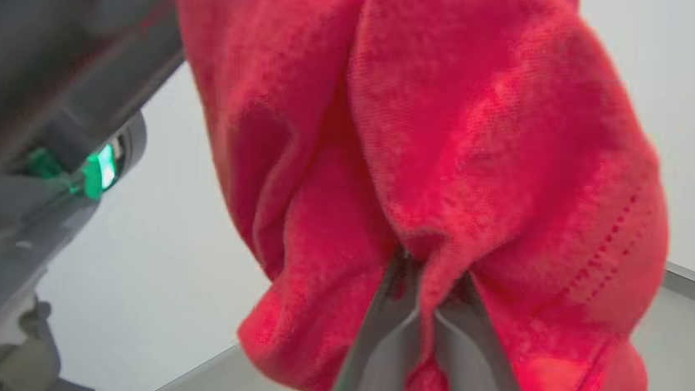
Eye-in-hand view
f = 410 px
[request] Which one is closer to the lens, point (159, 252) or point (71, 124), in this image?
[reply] Point (71, 124)
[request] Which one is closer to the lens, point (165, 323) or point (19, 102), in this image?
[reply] Point (19, 102)
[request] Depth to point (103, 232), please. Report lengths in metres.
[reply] Approximately 0.600 m
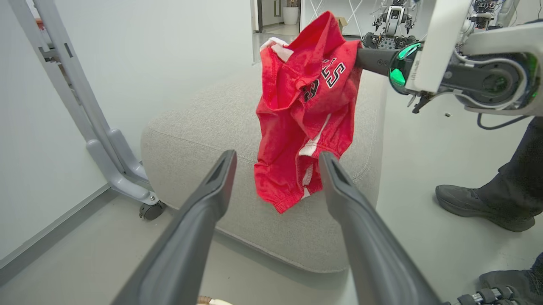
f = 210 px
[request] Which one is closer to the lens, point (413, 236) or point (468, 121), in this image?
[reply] Point (413, 236)
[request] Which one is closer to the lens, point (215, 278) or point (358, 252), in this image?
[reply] Point (358, 252)
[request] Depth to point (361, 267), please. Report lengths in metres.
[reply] Approximately 0.062 m
